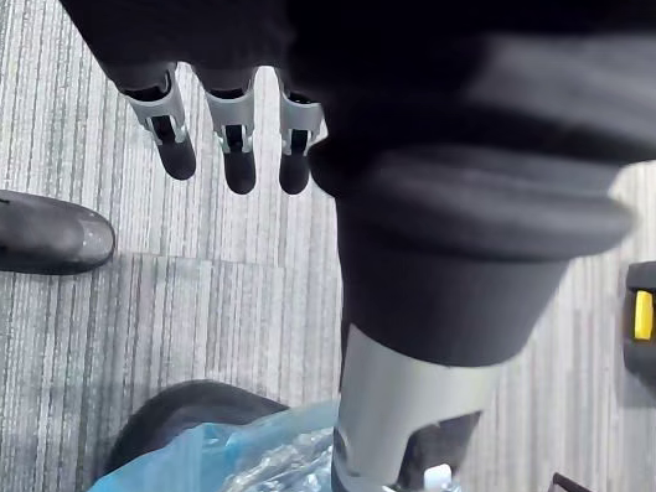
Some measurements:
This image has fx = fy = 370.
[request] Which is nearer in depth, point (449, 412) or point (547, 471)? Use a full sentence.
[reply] Point (449, 412) and point (547, 471) differ in depth, and the closer of them is point (449, 412).
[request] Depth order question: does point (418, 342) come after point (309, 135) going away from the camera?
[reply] no
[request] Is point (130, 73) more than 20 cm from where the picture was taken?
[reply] no
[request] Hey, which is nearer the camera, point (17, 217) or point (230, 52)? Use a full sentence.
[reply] In this photo, of point (17, 217) and point (230, 52), the one closer to the camera is point (230, 52).
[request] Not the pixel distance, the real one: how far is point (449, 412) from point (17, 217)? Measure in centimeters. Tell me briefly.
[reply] The distance separating point (449, 412) and point (17, 217) is roughly 35.7 cm.
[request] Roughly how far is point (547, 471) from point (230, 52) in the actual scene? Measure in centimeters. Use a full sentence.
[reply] The vector from point (547, 471) to point (230, 52) has a length of 89.4 cm.
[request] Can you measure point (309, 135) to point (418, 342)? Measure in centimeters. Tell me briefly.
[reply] Point (309, 135) and point (418, 342) sit about 9.8 cm from each other.
